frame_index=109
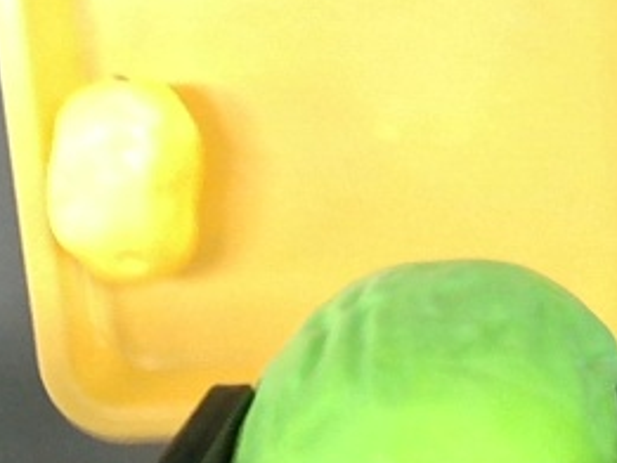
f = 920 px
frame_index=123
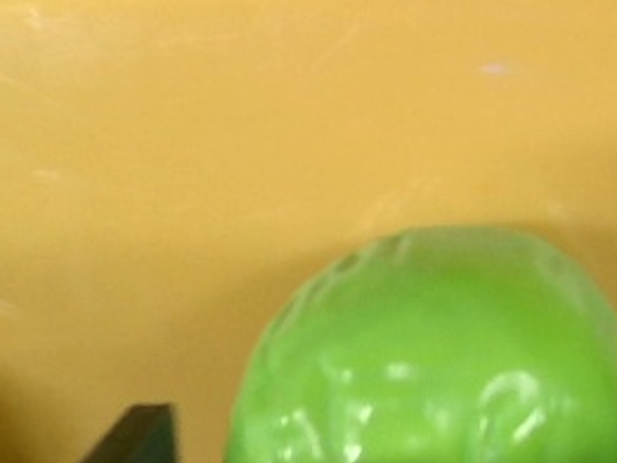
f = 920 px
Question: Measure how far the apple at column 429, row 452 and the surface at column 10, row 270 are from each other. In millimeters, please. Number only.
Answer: 116

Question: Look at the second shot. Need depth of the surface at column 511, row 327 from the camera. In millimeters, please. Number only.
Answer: 131

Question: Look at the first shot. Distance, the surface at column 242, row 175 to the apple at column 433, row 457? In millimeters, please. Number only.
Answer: 318

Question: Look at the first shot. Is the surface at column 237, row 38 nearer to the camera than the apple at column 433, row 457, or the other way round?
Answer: apple at column 433, row 457

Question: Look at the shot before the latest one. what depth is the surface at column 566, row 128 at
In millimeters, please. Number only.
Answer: 407

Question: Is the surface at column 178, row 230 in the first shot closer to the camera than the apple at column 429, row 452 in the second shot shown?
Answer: No.

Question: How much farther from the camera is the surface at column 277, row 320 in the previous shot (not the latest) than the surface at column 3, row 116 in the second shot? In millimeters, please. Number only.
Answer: 252

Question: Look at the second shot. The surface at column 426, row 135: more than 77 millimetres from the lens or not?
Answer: Yes.

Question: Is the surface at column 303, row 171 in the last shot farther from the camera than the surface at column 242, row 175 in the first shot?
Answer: No.

